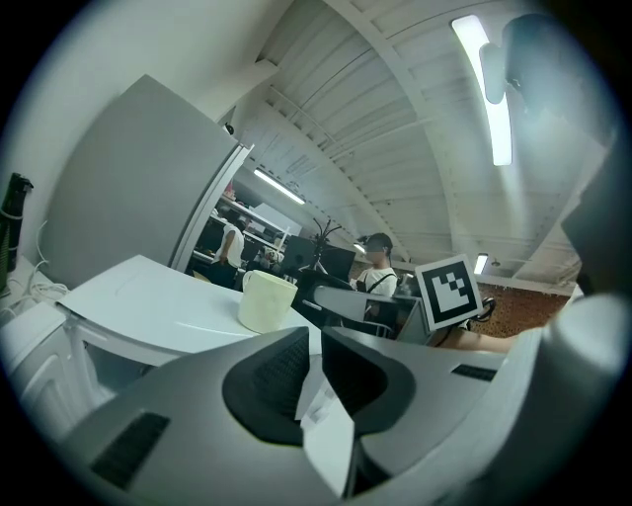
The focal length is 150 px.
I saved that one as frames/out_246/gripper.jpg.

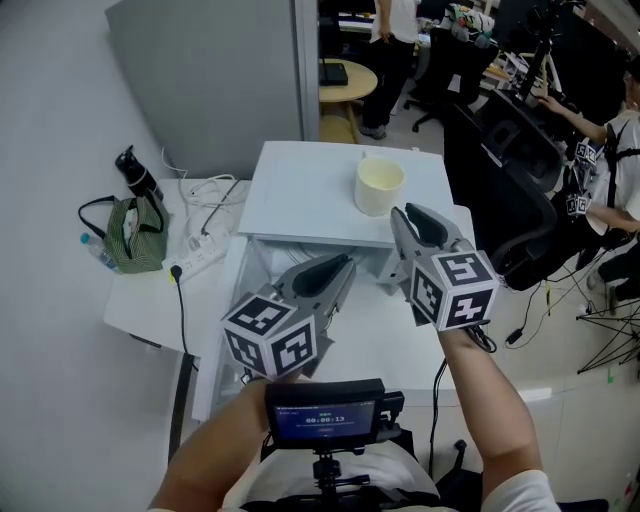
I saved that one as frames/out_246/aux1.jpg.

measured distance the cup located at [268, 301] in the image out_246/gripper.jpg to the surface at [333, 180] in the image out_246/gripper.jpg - 2.55 metres
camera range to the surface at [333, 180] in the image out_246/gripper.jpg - 2.39 metres
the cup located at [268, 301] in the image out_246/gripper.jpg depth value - 0.21 metres
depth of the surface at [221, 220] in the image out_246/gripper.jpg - 2.43 metres
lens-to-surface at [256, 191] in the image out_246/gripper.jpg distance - 3.18 metres
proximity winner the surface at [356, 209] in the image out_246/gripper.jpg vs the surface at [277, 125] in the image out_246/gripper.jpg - the surface at [277, 125] in the image out_246/gripper.jpg
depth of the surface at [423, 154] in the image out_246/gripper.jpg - 1.43 metres
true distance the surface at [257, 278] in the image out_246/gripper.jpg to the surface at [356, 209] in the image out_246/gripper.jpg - 3.33 metres
